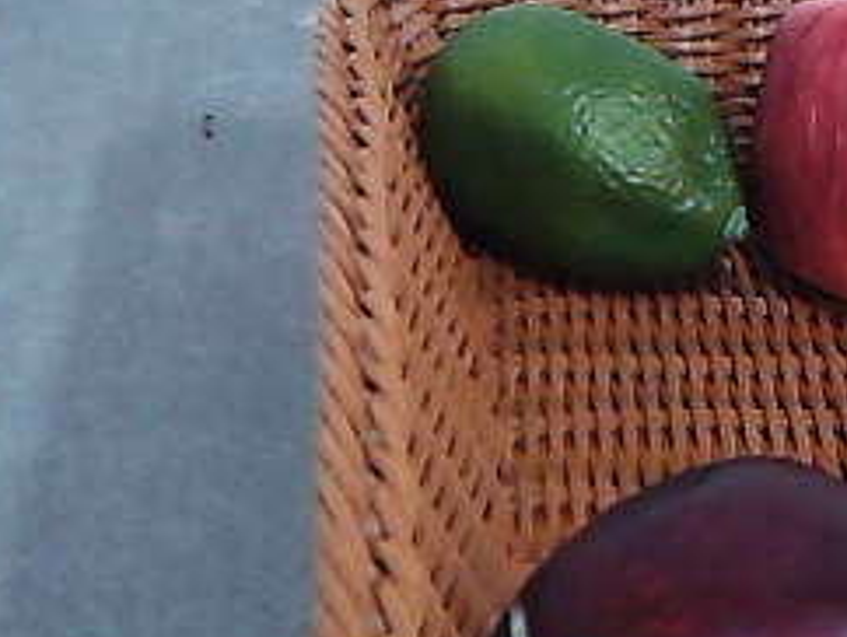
Q: Is the green lime-like fruit at pixel <572, 145> narrow enough for the fingers, given they open to 4 centimeters? Reply YES or NO.
A: NO.
Q: Which way does the green lime-like fruit at pixel <572, 145> have to go in the picture to reach the basket at pixel <495, 404>? Up or down?
A: Down.
